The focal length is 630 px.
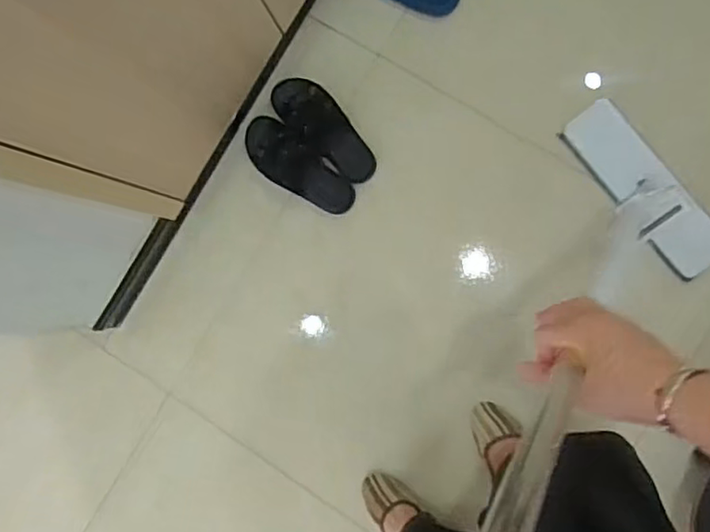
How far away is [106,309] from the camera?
1176 mm

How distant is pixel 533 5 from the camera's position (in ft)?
3.817

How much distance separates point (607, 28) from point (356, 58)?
46.1 centimetres

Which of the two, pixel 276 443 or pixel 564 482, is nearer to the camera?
pixel 564 482

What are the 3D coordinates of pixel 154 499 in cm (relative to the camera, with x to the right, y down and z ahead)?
(-40.8, 47.6, 127.6)

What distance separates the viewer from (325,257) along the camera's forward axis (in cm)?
125.4

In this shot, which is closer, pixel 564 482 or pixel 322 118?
pixel 564 482

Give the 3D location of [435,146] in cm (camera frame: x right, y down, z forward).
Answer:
(15.1, -22.5, 117.1)

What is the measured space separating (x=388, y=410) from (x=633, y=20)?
0.840 meters

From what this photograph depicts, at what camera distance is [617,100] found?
1.170 metres

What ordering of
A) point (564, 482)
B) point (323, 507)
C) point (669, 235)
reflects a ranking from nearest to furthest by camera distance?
1. point (564, 482)
2. point (669, 235)
3. point (323, 507)

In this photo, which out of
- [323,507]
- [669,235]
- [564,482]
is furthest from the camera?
[323,507]

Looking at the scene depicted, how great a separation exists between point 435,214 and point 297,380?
431 millimetres

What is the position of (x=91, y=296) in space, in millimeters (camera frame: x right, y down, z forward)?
(-511, 59, 1212)

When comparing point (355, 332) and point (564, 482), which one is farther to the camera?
point (355, 332)

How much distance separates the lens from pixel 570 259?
1.114m

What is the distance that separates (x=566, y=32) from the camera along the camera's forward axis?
1.166 metres

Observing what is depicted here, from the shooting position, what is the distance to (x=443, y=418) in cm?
114.8

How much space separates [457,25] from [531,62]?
16.0 cm

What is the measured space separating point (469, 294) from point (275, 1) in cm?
61.5

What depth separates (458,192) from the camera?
1.170m

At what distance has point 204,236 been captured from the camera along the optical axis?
126.8 centimetres

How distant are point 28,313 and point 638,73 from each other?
3.925ft
